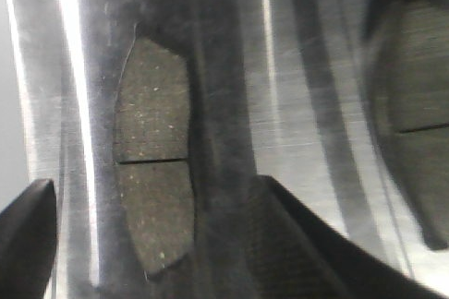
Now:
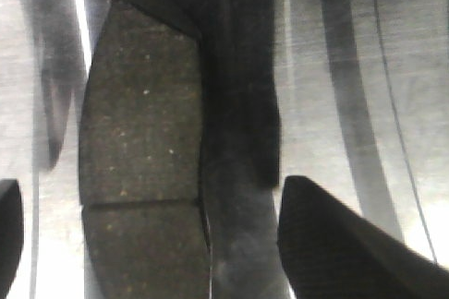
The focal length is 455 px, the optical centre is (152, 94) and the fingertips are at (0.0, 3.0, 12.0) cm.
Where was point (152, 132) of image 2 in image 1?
[159, 114]
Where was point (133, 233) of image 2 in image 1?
[146, 182]
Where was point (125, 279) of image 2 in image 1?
[140, 214]
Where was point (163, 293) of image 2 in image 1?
[166, 224]
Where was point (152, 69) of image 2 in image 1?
[160, 75]
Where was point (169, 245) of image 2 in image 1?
[169, 190]
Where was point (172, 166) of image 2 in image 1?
[171, 136]
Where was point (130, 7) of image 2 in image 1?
[147, 39]
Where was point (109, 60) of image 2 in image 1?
[134, 69]
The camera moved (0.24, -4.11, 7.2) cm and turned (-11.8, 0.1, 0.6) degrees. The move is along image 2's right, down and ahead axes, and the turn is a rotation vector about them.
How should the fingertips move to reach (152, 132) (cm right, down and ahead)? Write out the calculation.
Same point in image 1: (159, 114)
Lens distortion: small
Corrected for the turn = (159, 114) rotated by (11.8, -0.1, -0.6) degrees = (158, 20)
Shift in y = 20 − 132 = -112 px
Pixels from centre = 20 − 94 = -74 px
Depth = (focal length × move down − pixels from centre × move ahead) / shift = (455 × (-4.11) − (-74) × 7.2) / (-112) = (-1870.05 − (-532.8)) / (-112) = -1337.25 / (-112) = 11.9 cm
Right of the camera = (x − centre x) × depth / focal length = (152 − 152) × 11.9 / 455 = 0.0 cm
Down from the camera = (y − centre y) × depth / focal length = (132 − 94) × 11.9 / 455 = 1.0 cm
From the fingertips = (right, down, depth) − fingertips = (0.0, 1.0, 11.9) − (0.0, 3.0, 12.0) = (0.0, -2.0, -0.1) cm
If I closed now, would that point be between the fingertips? no
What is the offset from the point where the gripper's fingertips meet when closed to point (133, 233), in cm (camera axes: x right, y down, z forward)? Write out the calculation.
Same point in image 1: (146, 182)
Lens distortion: small
Corrected for the turn = (146, 182) rotated by (11.8, -0.1, -0.6) degrees = (146, 87)
Shift in y = 87 − 233 = -146 px
Pixels from centre = 87 − 94 = -7 px
Depth = (focal length × move down − pixels from centre × move ahead) / shift = (455 × (-4.11) − (-7) × 7.2) / (-146) = (-1870.05 − (-50.4)) / (-146) = -1819.65 / (-146) = 12.5 cm
Right of the camera = (x − centre x) × depth / focal length = (133 − 152) × 12.5 / 455 = -0.5 cm
Down from the camera = (y − centre y) × depth / focal length = (233 − 94) × 12.5 / 455 = 3.8 cm
From the fingertips = (right, down, depth) − fingertips = (-0.5, 3.8, 12.5) − (0.0, 3.0, 12.0) = (-0.5, 0.8, 0.5) cm
If I closed now, would that point be between the fingertips? yes
